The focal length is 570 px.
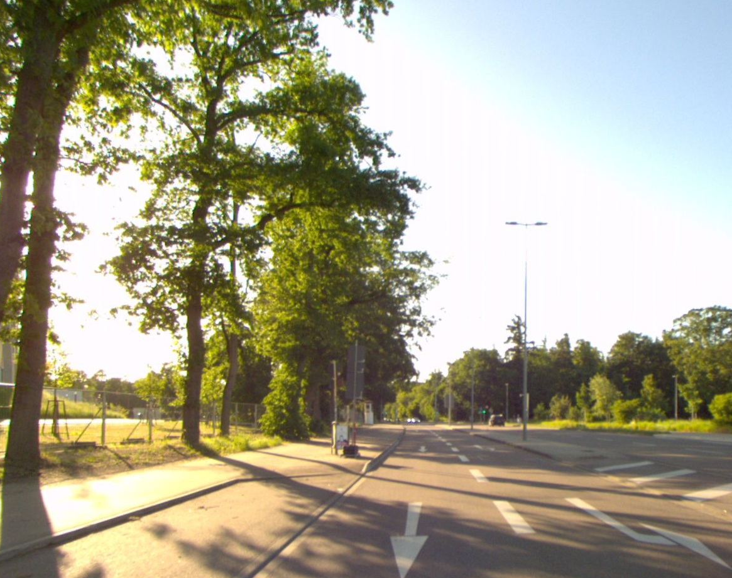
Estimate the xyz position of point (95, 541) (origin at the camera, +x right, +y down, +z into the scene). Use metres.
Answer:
(-3.42, 3.20, 7.21)

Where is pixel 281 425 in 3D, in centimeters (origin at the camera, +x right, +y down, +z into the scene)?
(-455, 752, 3150)

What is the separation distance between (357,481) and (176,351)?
33.6ft

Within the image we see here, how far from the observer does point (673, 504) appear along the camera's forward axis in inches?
352

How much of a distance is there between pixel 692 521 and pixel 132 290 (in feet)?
62.3

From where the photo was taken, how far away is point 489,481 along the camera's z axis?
13.5 meters

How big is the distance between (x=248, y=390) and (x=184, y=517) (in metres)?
55.5

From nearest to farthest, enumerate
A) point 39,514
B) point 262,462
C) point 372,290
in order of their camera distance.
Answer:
1. point 39,514
2. point 262,462
3. point 372,290

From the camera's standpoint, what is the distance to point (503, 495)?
35.7ft

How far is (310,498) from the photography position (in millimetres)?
11047

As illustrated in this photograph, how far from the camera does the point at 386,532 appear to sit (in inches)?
308

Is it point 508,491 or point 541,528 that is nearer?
point 541,528

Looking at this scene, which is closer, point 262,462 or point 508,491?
point 508,491

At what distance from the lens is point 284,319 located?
3343 cm

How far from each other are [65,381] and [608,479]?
91.0ft

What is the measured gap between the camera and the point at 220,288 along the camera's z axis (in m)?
20.5

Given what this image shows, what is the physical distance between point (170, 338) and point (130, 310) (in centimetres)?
156

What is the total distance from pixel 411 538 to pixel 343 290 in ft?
101

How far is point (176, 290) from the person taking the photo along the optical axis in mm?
22388

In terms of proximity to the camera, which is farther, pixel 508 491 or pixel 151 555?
pixel 508 491

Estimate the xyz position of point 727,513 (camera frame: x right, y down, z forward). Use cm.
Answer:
(570, 343, 789)

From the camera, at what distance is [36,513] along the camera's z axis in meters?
8.73

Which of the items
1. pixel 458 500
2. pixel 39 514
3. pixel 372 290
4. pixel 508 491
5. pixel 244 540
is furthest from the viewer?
pixel 372 290
